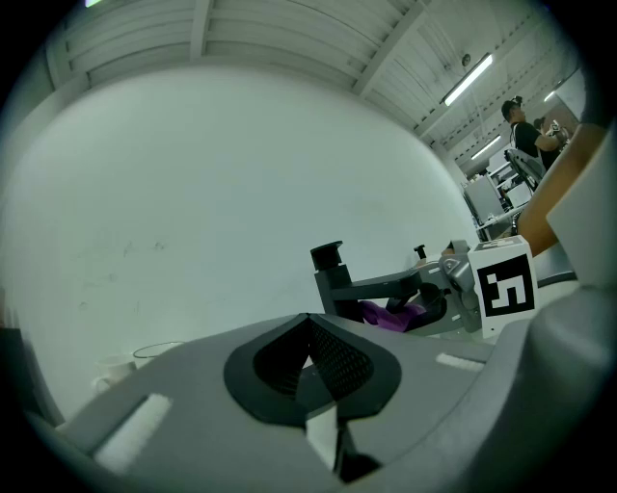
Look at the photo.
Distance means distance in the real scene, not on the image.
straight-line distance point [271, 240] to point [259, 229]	0.030 m
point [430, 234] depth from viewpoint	0.551 m
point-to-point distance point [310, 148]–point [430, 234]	0.620 m
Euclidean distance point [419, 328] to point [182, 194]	0.455 m
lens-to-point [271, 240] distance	0.266 m
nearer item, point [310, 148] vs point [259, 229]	point [259, 229]
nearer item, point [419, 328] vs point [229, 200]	point [419, 328]
